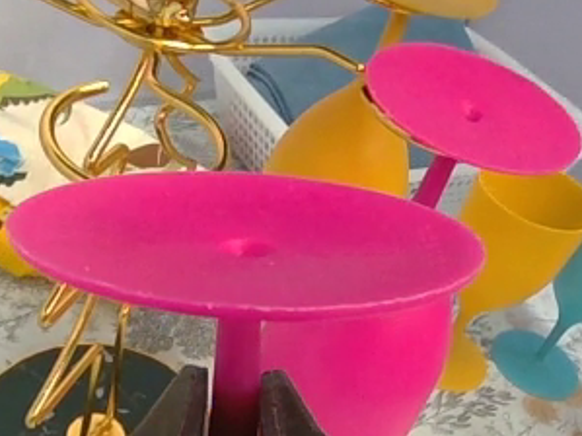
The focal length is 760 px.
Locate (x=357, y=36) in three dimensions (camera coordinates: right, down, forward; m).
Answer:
(0.063, -0.176, 0.766)

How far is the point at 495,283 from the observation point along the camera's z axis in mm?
516

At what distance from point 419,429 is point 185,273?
0.46m

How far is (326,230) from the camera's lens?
0.13m

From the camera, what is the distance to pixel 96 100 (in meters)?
0.77

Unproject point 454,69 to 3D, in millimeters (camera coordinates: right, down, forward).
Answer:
(56, -51, 273)

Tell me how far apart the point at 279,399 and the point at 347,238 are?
0.096 feet

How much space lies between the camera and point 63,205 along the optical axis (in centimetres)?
12.3

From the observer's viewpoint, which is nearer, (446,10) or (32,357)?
(446,10)

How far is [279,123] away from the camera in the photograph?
2.026 feet

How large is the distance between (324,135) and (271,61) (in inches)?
14.16

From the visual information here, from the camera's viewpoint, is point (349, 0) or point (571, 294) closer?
point (571, 294)

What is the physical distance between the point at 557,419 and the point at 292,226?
520 millimetres

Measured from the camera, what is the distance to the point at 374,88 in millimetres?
248

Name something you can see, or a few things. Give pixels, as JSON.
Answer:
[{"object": "pink wine glass", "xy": [244, 242]}]

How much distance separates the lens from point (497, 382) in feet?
1.96

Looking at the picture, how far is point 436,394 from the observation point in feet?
1.87
